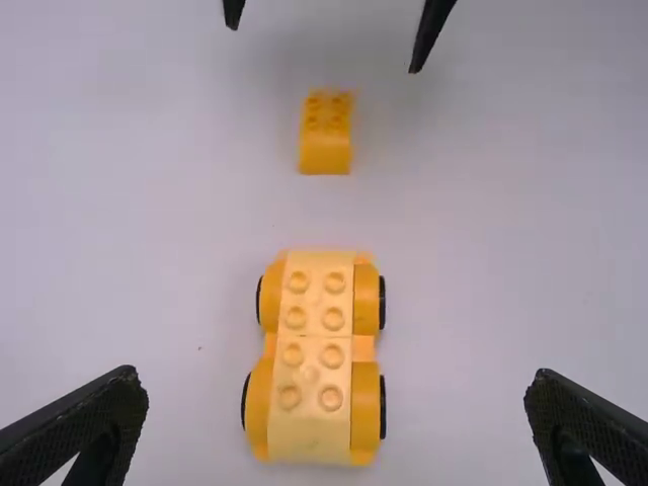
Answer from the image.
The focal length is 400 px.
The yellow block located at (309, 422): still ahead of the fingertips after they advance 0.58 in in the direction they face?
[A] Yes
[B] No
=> [A] Yes
